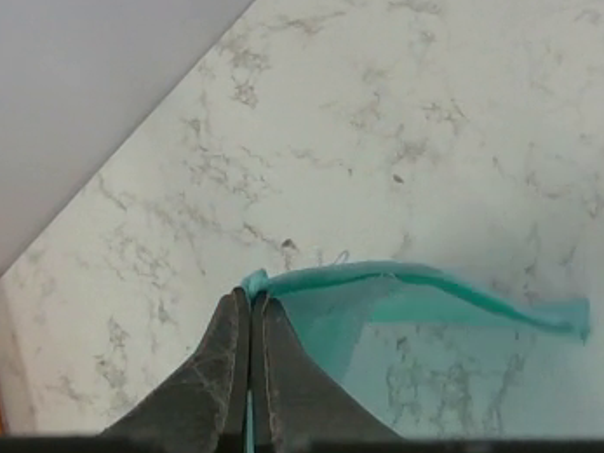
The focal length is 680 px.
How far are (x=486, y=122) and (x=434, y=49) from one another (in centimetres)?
10.2

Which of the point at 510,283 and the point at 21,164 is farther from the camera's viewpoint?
the point at 21,164

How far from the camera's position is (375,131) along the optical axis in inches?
26.18

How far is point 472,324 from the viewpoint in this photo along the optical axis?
0.552 m

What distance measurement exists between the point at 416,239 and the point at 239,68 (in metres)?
0.342

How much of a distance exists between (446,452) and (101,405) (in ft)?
2.692

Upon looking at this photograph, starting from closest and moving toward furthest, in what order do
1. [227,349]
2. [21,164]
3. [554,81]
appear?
[227,349] → [554,81] → [21,164]

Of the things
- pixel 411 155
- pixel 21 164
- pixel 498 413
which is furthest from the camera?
pixel 21 164

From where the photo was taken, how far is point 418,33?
2.195ft

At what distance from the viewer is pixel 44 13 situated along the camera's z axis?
2.428 feet

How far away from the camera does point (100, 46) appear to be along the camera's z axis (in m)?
0.799

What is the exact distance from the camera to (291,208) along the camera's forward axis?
27.64 inches

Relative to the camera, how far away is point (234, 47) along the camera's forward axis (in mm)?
834

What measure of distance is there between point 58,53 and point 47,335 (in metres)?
0.374

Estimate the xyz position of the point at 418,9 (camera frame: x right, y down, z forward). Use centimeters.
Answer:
(11.5, -21.5, 67.8)

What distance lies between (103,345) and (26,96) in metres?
0.319

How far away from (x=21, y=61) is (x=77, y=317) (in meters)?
0.328

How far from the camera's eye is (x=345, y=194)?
66.5cm

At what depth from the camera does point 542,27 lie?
591 mm

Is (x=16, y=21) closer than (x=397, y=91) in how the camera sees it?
No

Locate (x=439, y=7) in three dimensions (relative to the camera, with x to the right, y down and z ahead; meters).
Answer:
(0.133, -0.211, 0.662)

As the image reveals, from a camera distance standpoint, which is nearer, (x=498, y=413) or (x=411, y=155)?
(x=498, y=413)

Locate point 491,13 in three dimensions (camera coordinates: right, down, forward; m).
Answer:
(0.172, -0.194, 0.624)
